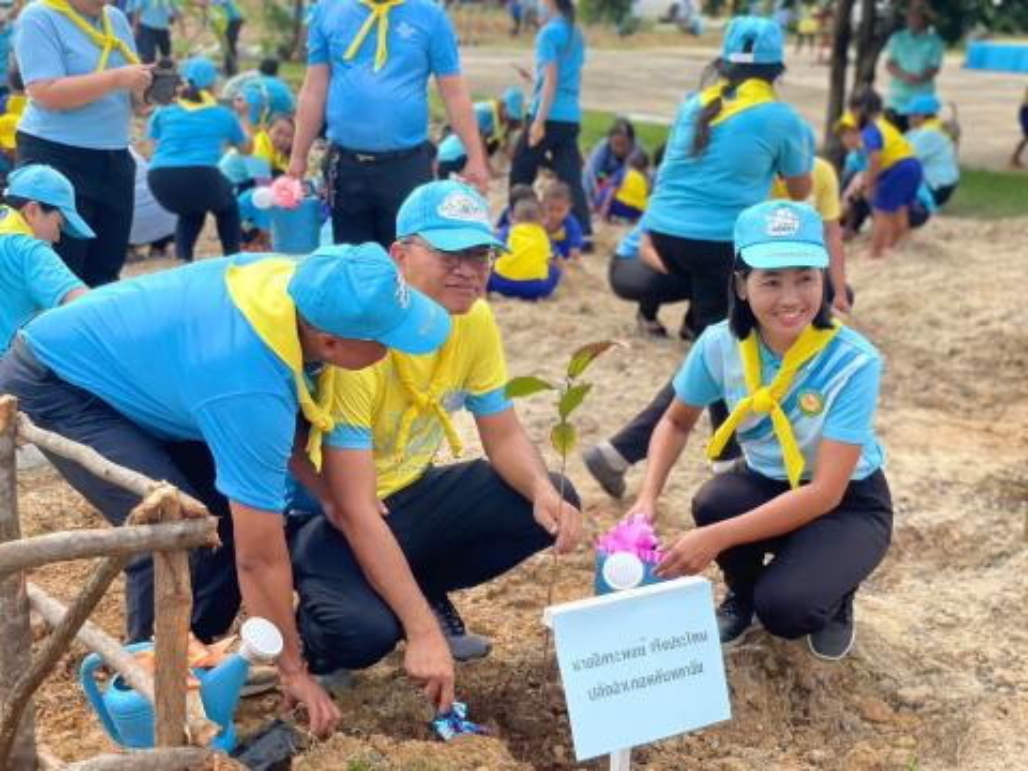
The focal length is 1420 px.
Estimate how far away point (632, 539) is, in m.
3.23
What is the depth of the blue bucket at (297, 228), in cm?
701.6
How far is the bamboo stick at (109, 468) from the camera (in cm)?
247.9
